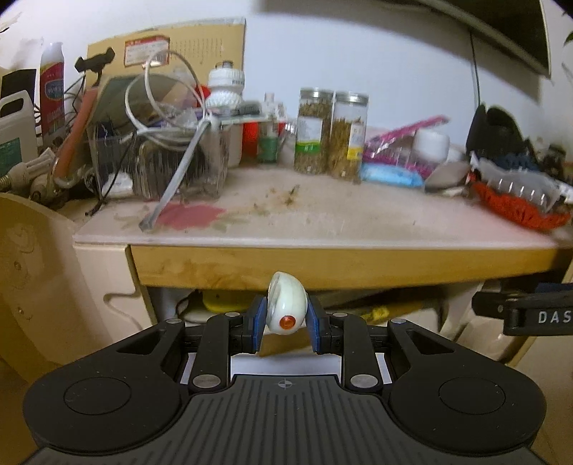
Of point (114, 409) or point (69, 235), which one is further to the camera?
point (69, 235)

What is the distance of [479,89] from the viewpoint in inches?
20.24

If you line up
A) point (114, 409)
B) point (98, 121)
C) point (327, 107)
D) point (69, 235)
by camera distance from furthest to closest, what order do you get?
point (327, 107), point (98, 121), point (69, 235), point (114, 409)

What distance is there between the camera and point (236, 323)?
101 mm

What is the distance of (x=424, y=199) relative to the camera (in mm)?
378

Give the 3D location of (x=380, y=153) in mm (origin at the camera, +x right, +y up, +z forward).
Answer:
(186, 172, 481)

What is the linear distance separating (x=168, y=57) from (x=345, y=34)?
1.296 ft

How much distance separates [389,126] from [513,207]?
1.195 ft

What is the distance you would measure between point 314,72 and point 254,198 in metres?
0.387

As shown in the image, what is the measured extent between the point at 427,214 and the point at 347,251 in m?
0.163

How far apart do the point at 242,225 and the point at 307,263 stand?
0.072 metres

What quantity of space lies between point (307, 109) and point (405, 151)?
0.218 m

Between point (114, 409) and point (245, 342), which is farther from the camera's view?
point (245, 342)

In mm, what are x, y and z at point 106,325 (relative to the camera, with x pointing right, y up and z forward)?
(-222, -105, 265)

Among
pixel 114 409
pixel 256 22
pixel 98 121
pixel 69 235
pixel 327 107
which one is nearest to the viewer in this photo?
pixel 114 409

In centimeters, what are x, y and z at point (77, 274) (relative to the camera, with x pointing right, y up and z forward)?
(-24.6, -4.0, 24.2)

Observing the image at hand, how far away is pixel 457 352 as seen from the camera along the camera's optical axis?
6.5 centimetres

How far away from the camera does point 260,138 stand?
44.7cm

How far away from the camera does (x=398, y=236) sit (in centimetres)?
25.6

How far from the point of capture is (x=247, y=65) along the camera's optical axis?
1.606 ft

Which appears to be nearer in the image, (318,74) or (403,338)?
(403,338)

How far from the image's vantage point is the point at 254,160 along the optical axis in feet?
1.622

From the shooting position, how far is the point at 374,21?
17.42 inches
